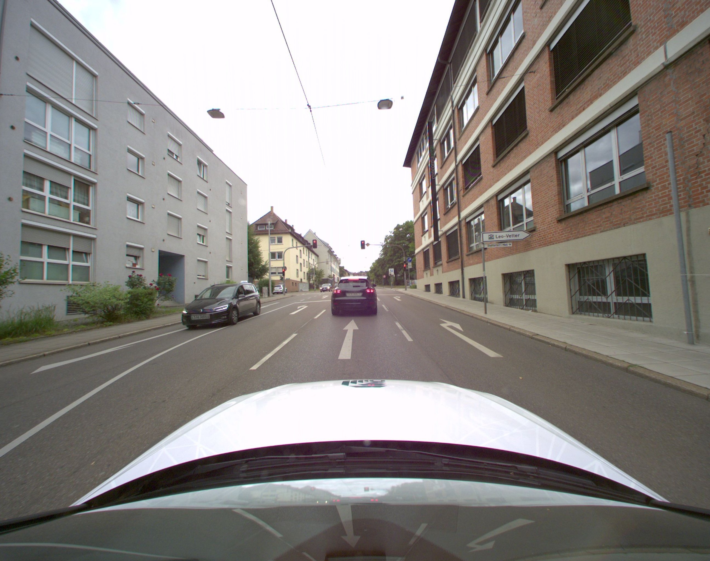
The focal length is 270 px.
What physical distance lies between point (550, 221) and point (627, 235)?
2.82 meters

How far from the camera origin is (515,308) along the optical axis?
10.9 m

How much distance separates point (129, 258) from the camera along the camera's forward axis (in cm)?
1517

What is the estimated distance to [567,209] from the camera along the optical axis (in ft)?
28.4

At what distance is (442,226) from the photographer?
69.6 feet

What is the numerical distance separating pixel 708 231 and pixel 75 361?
1322cm

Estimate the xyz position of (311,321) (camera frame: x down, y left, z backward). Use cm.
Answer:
(157, 182, -986)

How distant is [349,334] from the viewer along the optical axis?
24.6 ft

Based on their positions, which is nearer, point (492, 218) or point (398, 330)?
point (398, 330)

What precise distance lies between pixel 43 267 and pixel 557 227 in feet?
64.9

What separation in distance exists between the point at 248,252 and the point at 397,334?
2883 centimetres

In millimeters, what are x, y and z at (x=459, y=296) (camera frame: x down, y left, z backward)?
(1195, -6729, -17999)

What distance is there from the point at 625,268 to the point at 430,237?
60.6 feet

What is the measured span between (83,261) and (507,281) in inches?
785

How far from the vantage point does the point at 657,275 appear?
5.84 meters

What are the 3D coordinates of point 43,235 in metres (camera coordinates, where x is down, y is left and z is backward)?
(-1.80, 13.12, -11.03)

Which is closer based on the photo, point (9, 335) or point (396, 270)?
point (9, 335)

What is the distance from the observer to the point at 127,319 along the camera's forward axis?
1169 cm

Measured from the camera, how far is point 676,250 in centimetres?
532

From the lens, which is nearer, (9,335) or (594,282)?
(594,282)

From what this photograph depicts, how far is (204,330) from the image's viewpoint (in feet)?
30.6

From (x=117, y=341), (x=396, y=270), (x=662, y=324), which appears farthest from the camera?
(x=396, y=270)

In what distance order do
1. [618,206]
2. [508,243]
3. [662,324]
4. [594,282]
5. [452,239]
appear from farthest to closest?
1. [452,239]
2. [508,243]
3. [594,282]
4. [618,206]
5. [662,324]
